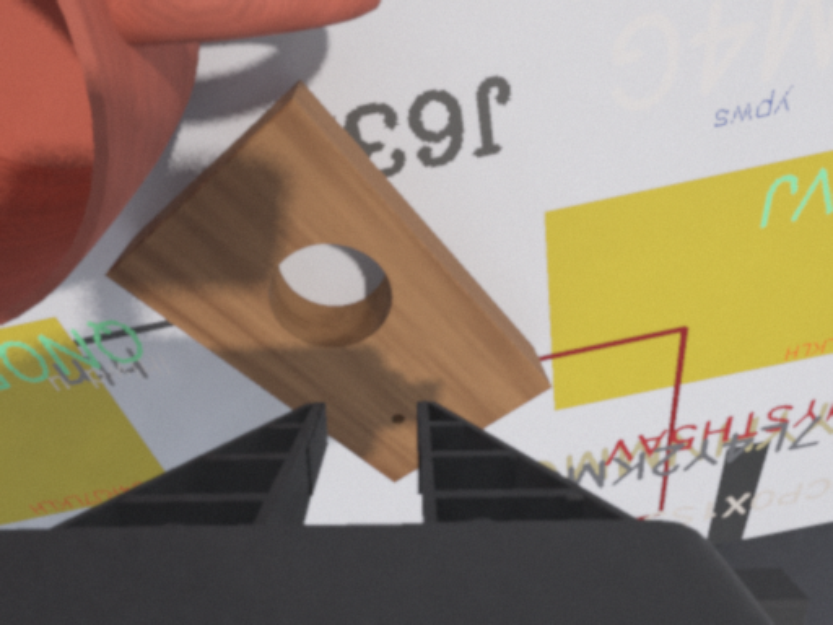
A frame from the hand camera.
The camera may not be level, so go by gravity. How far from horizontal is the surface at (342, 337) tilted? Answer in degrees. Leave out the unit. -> 89
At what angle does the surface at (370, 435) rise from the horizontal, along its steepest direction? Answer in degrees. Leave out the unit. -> 0
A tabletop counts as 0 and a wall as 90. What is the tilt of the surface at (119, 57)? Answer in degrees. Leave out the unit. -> 90
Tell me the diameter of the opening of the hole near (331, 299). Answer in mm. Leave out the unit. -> 32
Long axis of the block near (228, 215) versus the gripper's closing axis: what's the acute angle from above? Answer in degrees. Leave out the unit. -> 52
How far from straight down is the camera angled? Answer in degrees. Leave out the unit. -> 35
